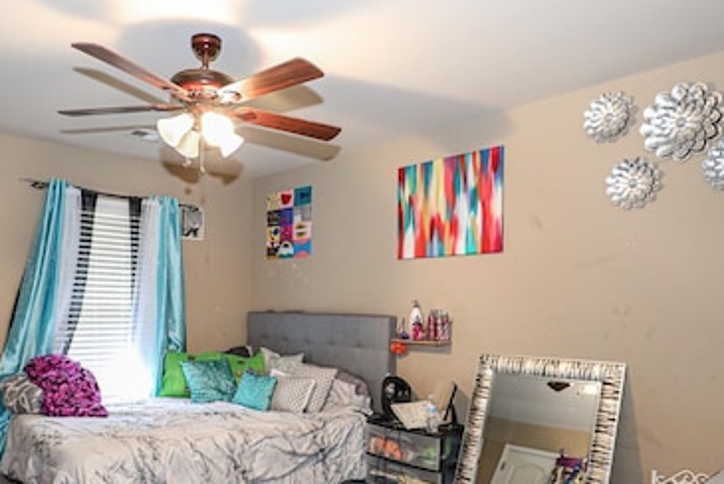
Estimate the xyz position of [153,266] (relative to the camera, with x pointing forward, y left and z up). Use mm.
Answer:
(4404, 1661, -199)

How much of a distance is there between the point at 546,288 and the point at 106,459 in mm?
2537

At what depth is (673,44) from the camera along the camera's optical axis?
2.90 m

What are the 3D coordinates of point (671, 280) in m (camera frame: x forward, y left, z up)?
(3.07, -1.48, -0.21)

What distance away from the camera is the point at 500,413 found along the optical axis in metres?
3.35

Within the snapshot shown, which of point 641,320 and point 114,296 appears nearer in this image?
point 641,320

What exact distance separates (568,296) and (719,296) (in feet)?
2.22

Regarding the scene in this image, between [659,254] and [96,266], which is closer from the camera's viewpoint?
[659,254]

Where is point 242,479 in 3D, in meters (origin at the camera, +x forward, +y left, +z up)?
(2.99, 0.65, -1.30)

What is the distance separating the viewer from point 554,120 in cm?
350

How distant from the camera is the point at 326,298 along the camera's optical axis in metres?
4.54

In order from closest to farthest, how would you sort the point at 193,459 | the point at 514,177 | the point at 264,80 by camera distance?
the point at 264,80 → the point at 193,459 → the point at 514,177

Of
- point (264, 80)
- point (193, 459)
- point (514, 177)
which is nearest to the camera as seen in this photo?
point (264, 80)

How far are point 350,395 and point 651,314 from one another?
1823 mm

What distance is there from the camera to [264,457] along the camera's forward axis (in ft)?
10.2

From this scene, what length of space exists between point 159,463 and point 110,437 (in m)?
0.32

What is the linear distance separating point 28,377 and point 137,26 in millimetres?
2418

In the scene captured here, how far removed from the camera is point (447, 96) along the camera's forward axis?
3.41m

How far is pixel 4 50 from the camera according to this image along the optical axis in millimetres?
2569

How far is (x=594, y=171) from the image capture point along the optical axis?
335cm

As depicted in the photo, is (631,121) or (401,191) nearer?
(631,121)

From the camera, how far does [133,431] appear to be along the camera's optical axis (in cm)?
293

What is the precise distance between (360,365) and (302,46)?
89.1 inches
